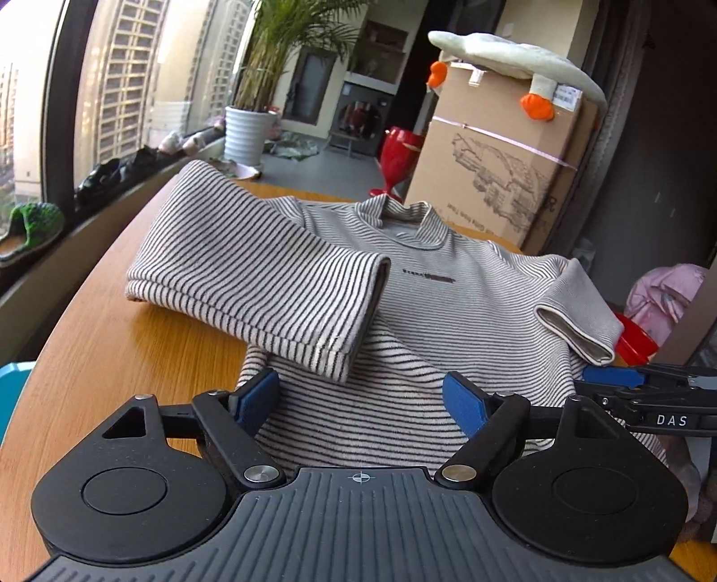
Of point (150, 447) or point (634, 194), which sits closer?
point (150, 447)

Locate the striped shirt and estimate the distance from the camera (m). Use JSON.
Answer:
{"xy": [448, 305], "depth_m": 0.274}

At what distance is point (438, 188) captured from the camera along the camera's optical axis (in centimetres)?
101.6

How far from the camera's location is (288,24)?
1.475 m

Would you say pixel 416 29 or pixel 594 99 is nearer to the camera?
pixel 594 99

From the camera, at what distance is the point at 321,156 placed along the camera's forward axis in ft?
10.059

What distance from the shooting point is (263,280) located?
179 millimetres

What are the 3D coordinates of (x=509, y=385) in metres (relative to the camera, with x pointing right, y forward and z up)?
(0.102, 0.206, -0.061)

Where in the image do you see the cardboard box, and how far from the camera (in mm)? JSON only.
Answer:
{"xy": [502, 170], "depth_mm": 802}

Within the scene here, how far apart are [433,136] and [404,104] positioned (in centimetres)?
306.2

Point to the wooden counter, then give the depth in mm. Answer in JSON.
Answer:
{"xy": [112, 358], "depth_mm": 141}

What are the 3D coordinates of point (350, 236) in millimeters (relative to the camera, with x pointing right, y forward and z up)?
(-9, 322, 58)

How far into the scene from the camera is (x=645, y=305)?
1007 millimetres

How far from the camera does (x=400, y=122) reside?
11.869ft

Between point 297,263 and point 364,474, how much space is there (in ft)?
0.482

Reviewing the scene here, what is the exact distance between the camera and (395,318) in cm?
23.5

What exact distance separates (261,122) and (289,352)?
200.2 cm

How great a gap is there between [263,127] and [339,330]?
2029 millimetres

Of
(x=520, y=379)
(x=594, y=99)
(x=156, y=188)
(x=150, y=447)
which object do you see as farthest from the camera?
(x=156, y=188)

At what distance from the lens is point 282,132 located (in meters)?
3.413
